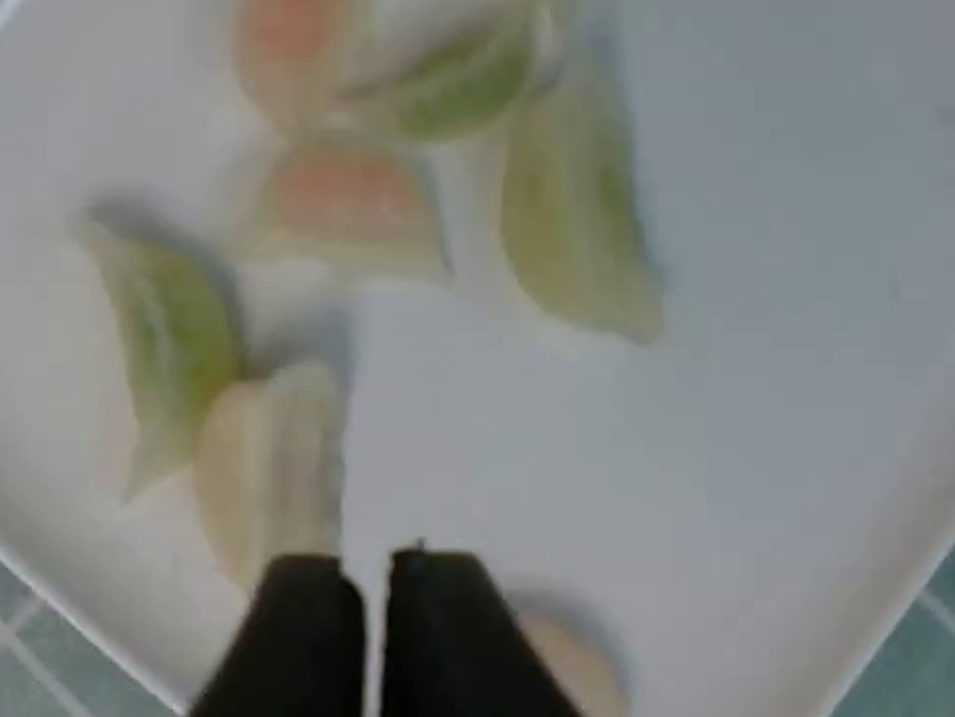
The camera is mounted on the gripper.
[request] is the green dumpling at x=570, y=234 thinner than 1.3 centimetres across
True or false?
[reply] False.
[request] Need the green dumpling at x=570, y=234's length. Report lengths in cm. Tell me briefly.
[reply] 5.2 centimetres.
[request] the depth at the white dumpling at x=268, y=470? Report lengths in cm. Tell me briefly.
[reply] Roughly 37.4 centimetres.
